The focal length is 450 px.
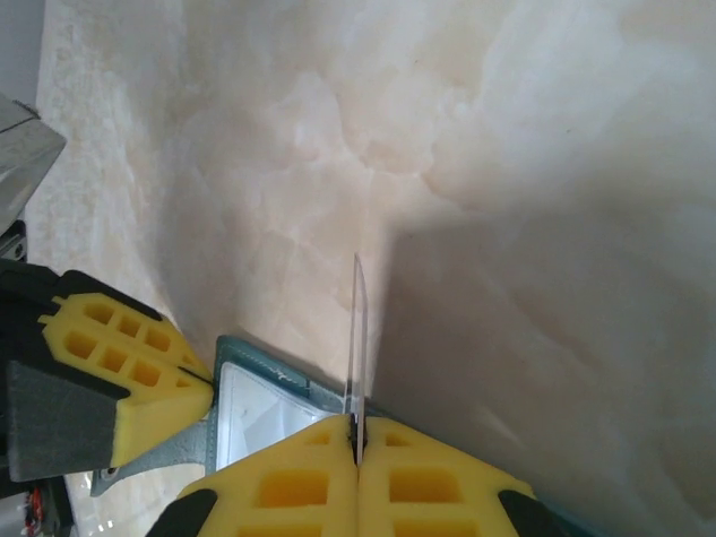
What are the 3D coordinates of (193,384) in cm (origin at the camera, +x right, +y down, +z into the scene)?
(-6.3, 4.5, 16.9)

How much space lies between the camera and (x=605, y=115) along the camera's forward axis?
0.084m

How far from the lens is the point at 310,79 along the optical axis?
14.5cm

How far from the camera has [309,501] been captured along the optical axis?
7.1 centimetres

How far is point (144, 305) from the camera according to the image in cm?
18.2

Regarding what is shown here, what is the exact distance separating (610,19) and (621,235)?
4.1 centimetres

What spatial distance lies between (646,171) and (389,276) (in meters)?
0.064

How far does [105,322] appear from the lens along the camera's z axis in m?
0.170

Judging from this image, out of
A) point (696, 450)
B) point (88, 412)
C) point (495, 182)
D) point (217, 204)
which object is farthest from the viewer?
point (217, 204)

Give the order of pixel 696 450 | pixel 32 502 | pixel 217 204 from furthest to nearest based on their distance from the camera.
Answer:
pixel 32 502 > pixel 217 204 > pixel 696 450

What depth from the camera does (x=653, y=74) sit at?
0.257 ft

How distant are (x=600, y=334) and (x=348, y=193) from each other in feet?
0.252

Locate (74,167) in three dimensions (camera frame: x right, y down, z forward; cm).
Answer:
(-22.8, -8.1, 35.5)

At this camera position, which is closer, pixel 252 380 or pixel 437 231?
pixel 437 231

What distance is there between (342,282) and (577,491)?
79 millimetres

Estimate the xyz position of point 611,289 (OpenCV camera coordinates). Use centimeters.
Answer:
(4.8, 0.4, 8.3)

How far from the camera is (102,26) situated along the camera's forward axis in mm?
298

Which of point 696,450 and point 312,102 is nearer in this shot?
point 696,450

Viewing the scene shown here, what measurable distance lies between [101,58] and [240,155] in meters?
0.205

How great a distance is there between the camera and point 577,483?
0.287 feet

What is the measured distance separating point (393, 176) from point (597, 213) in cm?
5.3

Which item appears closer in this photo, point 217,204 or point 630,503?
point 630,503

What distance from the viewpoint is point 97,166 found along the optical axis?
309mm
